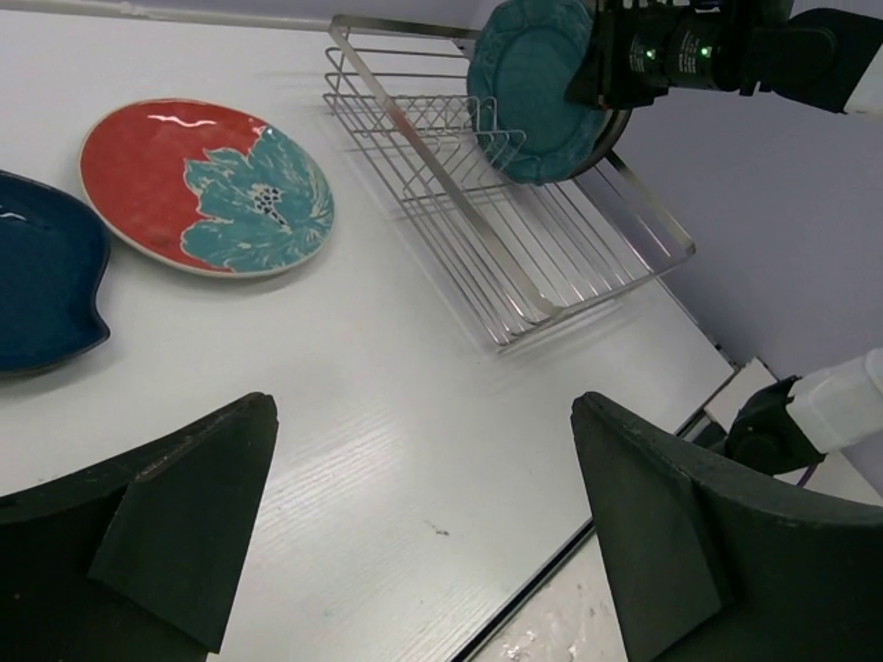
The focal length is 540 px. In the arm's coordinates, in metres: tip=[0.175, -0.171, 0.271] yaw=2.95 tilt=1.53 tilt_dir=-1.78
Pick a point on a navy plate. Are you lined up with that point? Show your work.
Navy plate: pixel (53, 237)
Spot straight below the gripper: (256, 589)
Gap right in the picture: about -0.192 m
Gap up in the picture: about 0.211 m
Picture right, in the arm's axes = (cos(yaw), sin(yaw)) = (cos(2.95), sin(2.95)) = (-0.982, 0.190)
Picture up, in the arm's axes = (-sin(yaw), cos(yaw)) = (-0.190, -0.982)
Move = gap right * picture right + gap up * picture up = -0.192 * (-0.982, 0.190) + 0.211 * (-0.190, -0.982) = (0.148, -0.244) m
New position = tip + move = (0.175, -0.171) + (0.148, -0.244) = (0.323, -0.415) m
Distance to move = sqrt(0.148^2 + (-0.244)^2) = 0.285 m
Lined up (within 0.02 m)? 0.285 >= 0.02, so no
